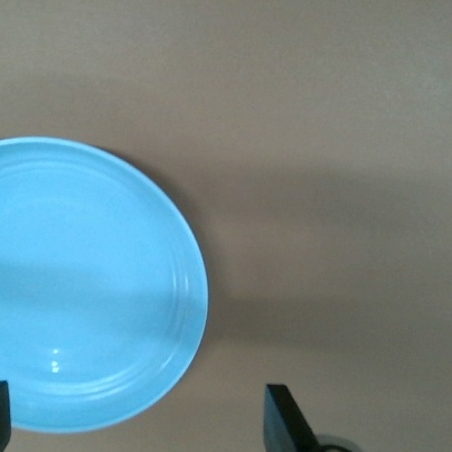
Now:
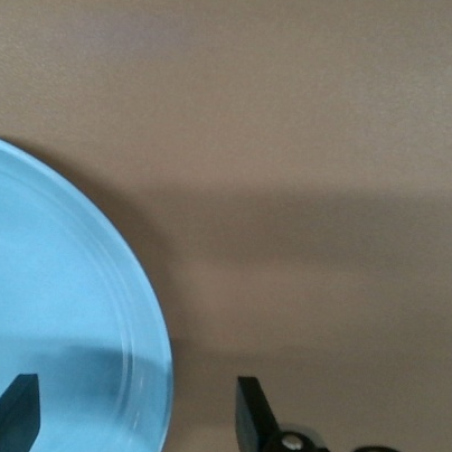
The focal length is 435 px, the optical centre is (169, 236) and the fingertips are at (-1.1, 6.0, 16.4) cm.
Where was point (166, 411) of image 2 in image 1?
[202, 326]
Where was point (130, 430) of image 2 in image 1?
[175, 340]
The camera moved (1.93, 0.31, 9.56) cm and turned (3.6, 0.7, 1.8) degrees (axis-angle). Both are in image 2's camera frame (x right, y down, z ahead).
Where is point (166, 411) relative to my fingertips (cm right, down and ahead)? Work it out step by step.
Match in image 1: (202, 326)
Lens distortion: small
Corrected for the turn = (202, 326) rotated by (-3.6, -0.7, -1.8) degrees = (200, 354)
Disparity in y = 354 - 411 = -57 px
Pixels from centre = 354 - 236 = 118 px
Depth = (focal length * move down - pixels from centre * move ahead) / disparity = (435 * 0.31 - 118 * 9.56) / (-57) = (134.85 - 1128.08) / (-57) = -993.23 / (-57) = 17.4 cm
Right of the camera = (x - centre x) * depth / focal length = (166 - 169) * 17.4 / 435 = -0.1 cm
Down from the camera = (y - centre y) * depth / focal length = (411 - 236) * 17.4 / 435 = 7.0 cm
Offset = (right, down, depth) - fingertips = (-0.1, 7.0, 17.4) - (-1.1, 6.0, 16.4) = (1.0, 1.0, 1.0) cm
Is that point where the fingertips would close? maybe
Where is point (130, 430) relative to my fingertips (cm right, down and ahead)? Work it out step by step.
Match in image 1: (175, 340)
Lens distortion: small
Corrected for the turn = (175, 340) rotated by (-3.6, -0.7, -1.8) degrees = (173, 369)
Disparity in y = 369 - 430 = -61 px
Pixels from centre = 369 - 236 = 133 px
Depth = (focal length * move down - pixels from centre * move ahead) / disparity = (435 * 0.31 - 133 * 9.56) / (-61) = (134.85 - 1271.48) / (-61) = -1136.63 / (-61) = 18.6 cm
Right of the camera = (x - centre x) * depth / focal length = (130 - 169) * 18.6 / 435 = -1.7 cm
Down from the camera = (y - centre y) * depth / focal length = (430 - 236) * 18.6 / 435 = 8.3 cm
Offset = (right, down, depth) - fingertips = (-1.7, 8.3, 18.6) - (-1.1, 6.0, 16.4) = (-0.6, 2.3, 2.2) cm
Is that point where the fingertips would close? no
